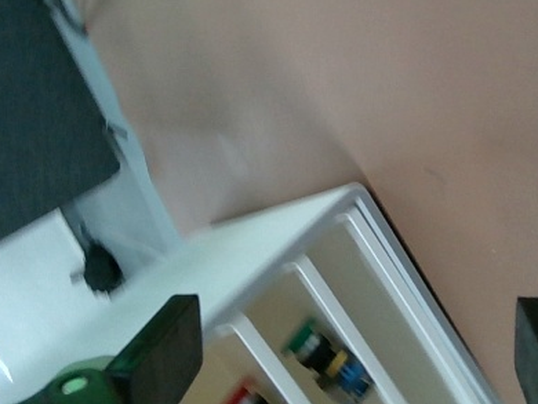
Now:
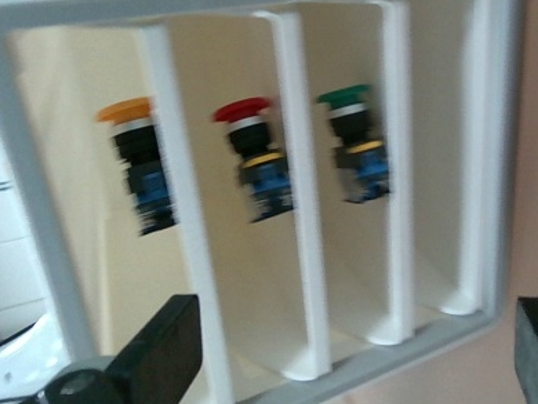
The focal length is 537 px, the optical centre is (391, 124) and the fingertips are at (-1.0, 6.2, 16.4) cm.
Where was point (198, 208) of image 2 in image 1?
out of view
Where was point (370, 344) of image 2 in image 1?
out of view
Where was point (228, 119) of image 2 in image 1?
out of view
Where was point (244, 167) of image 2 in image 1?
out of view
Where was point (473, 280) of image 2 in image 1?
[467, 398]
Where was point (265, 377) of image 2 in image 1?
out of view
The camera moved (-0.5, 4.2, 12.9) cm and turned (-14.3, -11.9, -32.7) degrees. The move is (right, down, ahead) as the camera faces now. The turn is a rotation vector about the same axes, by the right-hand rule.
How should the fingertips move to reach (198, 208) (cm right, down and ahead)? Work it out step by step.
Same point in image 1: out of view, so can't triangulate
Depth: about 27.8 cm
Right of the camera = (x - centre x) * depth / focal length = (198 - 391) * 27.8 / 537 = -10.0 cm
Down from the camera = (y - centre y) * depth / focal length = (208 - 124) * 27.8 / 537 = 4.3 cm
From the fingertips = (right, down, depth) - fingertips = (-10.0, 4.3, 27.8) - (-1.0, 6.2, 16.4) = (-9.0, -1.9, 11.4) cm
Would the fingertips close on that exact spot? no
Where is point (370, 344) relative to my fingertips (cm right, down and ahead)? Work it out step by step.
Same point in image 1: out of view, so can't triangulate
Depth: about 39.6 cm
Right of the camera = (x - centre x) * depth / focal length = (370 - 391) * 39.6 / 537 = -1.5 cm
Down from the camera = (y - centre y) * depth / focal length = (344 - 124) * 39.6 / 537 = 16.2 cm
From the fingertips = (right, down, depth) - fingertips = (-1.5, 16.2, 39.6) - (-1.0, 6.2, 16.4) = (-0.5, 10.0, 23.2) cm
Would the fingertips close on that exact spot? no
